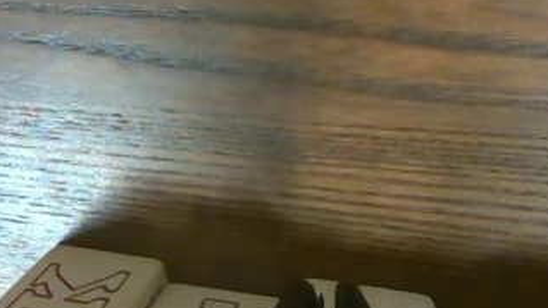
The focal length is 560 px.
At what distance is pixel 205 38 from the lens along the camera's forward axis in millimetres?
104

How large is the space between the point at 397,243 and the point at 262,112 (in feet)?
0.124

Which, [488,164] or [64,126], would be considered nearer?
[488,164]

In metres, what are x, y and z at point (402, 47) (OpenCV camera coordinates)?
(0.022, -0.018, 0.094)

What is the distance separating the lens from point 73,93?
0.119 metres

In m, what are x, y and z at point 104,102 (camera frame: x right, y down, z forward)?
(-0.034, -0.011, 0.118)

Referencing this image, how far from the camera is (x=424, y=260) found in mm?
113

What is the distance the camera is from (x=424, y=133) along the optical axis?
100mm

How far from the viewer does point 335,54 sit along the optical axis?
0.321 feet

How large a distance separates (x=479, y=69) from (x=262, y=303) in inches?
2.72

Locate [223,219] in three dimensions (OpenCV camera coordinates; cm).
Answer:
(-1.0, 1.4, 12.3)

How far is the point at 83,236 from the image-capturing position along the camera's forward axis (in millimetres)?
138

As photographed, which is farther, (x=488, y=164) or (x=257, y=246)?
(x=257, y=246)

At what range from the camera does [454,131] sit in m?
0.098

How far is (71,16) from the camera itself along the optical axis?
0.110 meters

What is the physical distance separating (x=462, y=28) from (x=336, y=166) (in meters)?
0.036

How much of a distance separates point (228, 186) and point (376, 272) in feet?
0.117

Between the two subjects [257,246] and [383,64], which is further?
[257,246]

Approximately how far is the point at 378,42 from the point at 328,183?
31mm

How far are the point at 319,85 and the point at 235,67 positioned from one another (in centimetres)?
1.6

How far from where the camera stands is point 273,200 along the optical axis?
117 millimetres
